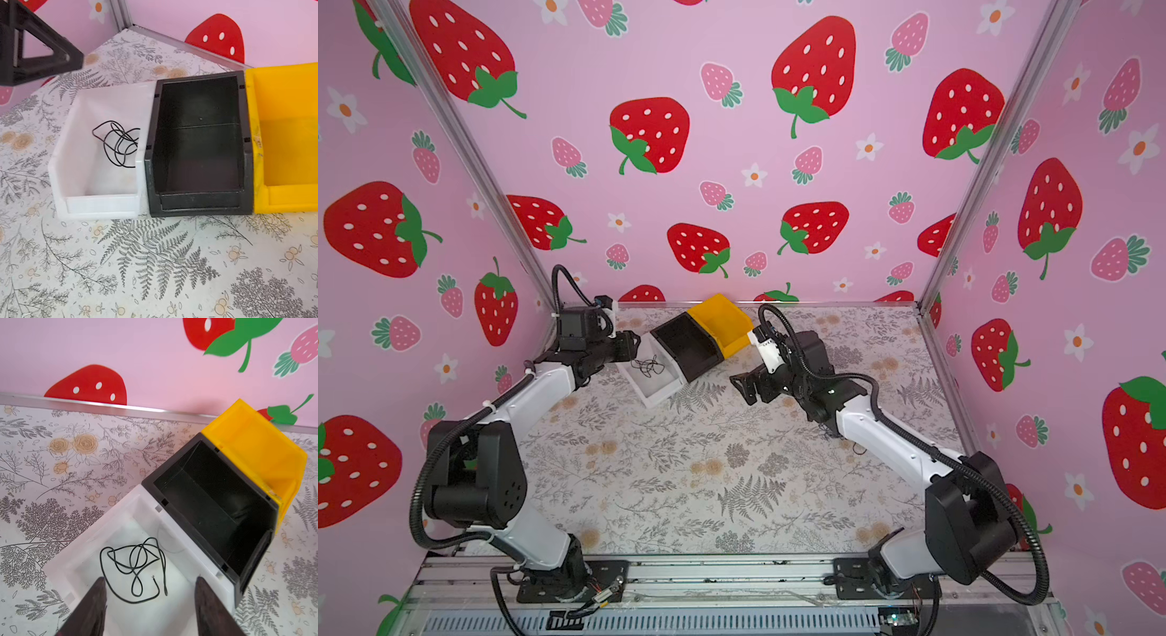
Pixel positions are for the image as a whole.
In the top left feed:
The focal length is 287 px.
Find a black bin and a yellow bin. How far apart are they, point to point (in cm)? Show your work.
Black bin: at (198, 207), depth: about 33.6 cm
Yellow bin: at (311, 205), depth: about 31.1 cm
Gap across the image: about 12.0 cm
Depth gap = 33.6 - 31.1 = 2.5 cm
Distance = sqrt(gap across the image^2 + depth gap^2) = sqrt(12.0^2 + 2.5^2) = 12.3 cm
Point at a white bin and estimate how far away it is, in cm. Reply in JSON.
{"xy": [99, 207], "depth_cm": 35.4}
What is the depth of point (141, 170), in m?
0.33
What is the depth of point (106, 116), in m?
0.45
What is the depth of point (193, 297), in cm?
31.3
